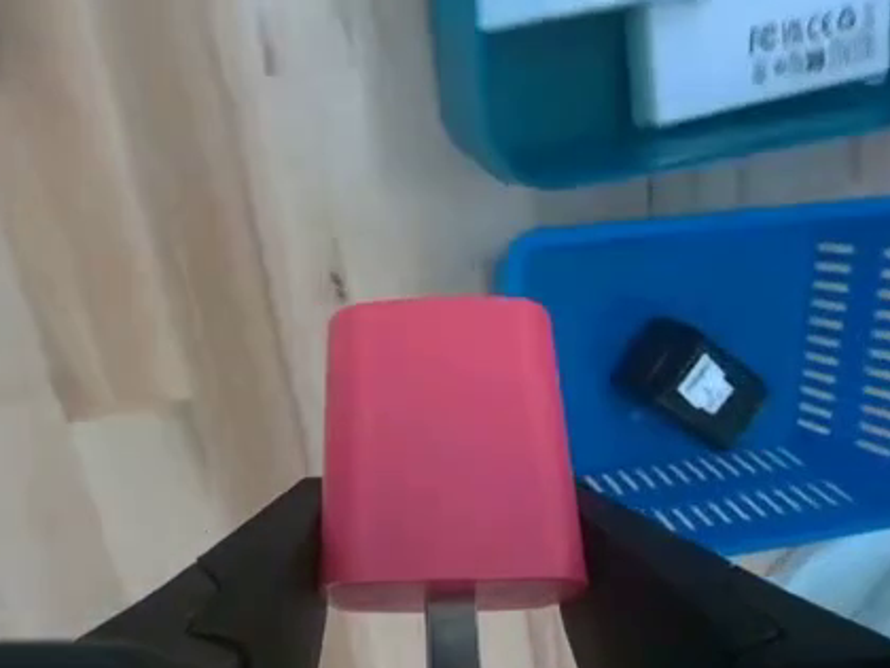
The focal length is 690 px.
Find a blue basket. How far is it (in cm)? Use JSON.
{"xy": [823, 287], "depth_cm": 26.2}
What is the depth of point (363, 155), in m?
0.23
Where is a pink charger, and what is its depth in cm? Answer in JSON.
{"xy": [450, 516], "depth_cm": 8.4}
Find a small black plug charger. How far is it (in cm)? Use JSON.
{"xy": [681, 374], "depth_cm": 24.0}
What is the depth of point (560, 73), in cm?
23.1
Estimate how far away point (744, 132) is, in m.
0.21
